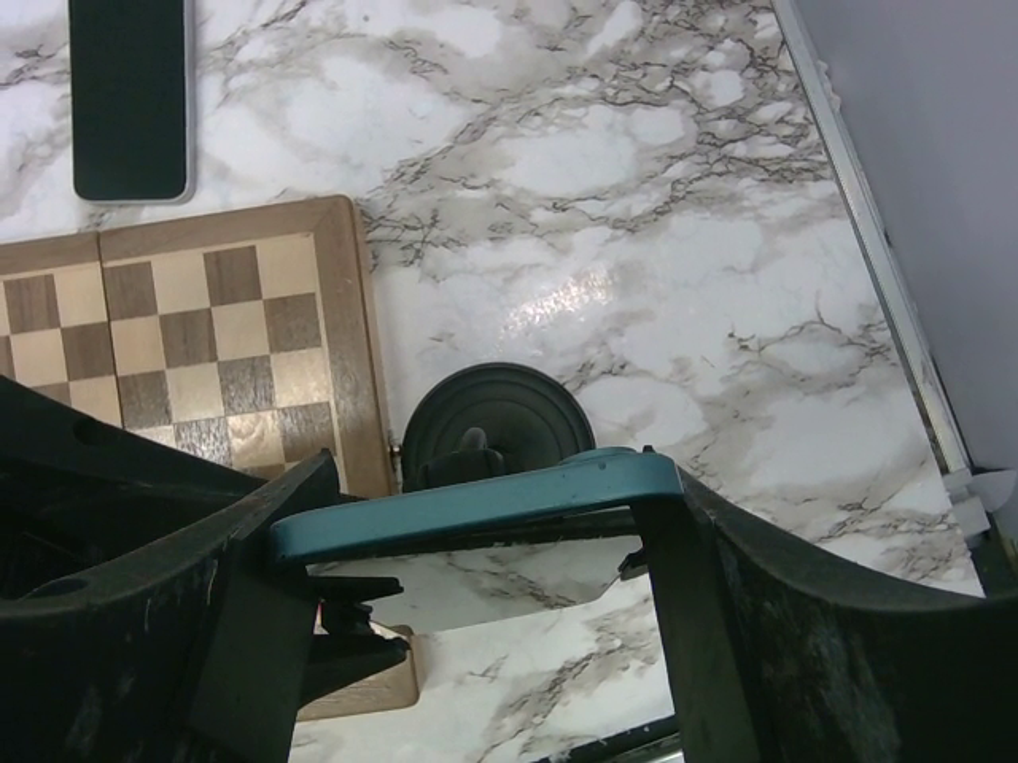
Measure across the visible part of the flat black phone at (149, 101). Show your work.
True size ≈ 7.3 cm
Endpoints: (72, 103), (194, 101)
Size in the image = √((194 - 72)² + (103 - 101)²) = 122 px
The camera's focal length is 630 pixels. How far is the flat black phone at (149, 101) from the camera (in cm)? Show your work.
Distance = focal length × true size / size in the image = 630 × 7.3 / 122 = 37.7 cm
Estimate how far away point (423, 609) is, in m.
0.16
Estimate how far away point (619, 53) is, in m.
0.36
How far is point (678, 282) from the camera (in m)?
0.37
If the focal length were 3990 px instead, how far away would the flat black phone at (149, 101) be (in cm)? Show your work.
Distance = focal length × true size / size in the image = 3990 × 7.3 / 122 = 238.7 cm
